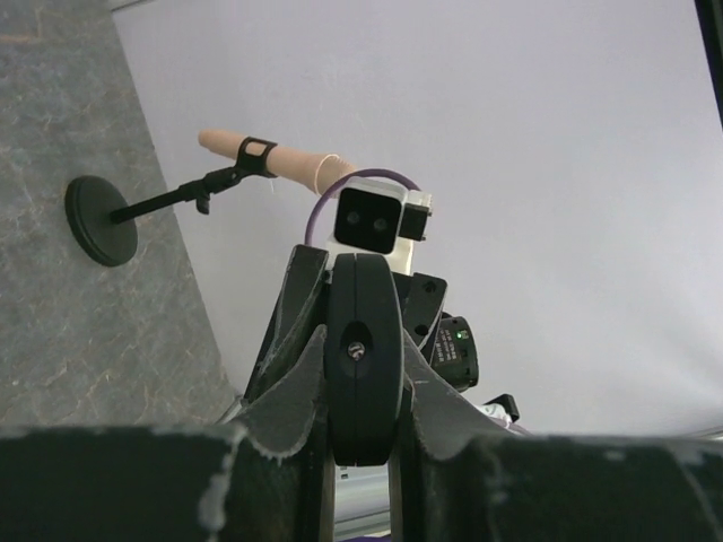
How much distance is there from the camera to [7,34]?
53.7 cm

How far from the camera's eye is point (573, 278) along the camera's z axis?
85.3cm

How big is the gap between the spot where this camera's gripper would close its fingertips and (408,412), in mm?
64

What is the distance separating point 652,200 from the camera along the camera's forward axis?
830 millimetres

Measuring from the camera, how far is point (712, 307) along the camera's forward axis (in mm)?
845

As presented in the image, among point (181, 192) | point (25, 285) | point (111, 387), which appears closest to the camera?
point (25, 285)

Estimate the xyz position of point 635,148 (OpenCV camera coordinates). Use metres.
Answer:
(0.472, -0.211, 0.822)

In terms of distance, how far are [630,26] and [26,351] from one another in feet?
3.178

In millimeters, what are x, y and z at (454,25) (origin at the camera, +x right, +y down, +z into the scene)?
(158, -416, 816)

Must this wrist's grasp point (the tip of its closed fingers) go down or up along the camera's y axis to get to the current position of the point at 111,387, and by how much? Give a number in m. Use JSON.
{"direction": "down", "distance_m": 0.112}

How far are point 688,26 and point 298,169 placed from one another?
731mm

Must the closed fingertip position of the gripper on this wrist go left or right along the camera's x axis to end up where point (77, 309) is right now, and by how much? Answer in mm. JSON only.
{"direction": "left", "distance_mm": 308}

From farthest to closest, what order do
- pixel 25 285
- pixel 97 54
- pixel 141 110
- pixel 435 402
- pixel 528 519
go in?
pixel 141 110
pixel 97 54
pixel 25 285
pixel 435 402
pixel 528 519

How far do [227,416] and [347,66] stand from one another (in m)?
0.626

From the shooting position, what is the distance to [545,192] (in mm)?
838

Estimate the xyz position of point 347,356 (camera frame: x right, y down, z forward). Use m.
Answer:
(-0.002, 0.015, 0.084)

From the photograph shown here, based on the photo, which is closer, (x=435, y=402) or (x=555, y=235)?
(x=435, y=402)

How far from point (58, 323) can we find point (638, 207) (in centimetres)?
87.5

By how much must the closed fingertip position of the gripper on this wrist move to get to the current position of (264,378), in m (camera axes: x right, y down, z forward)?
(-0.043, 0.028, 0.066)

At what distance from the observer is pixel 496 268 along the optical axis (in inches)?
33.75

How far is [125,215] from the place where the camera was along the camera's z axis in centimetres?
60.4

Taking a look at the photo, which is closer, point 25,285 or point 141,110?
point 25,285

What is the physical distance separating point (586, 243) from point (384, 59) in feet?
1.557

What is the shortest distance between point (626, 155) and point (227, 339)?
0.771 metres

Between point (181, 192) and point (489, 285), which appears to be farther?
point (489, 285)

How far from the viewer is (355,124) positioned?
2.764 feet

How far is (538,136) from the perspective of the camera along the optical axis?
829mm
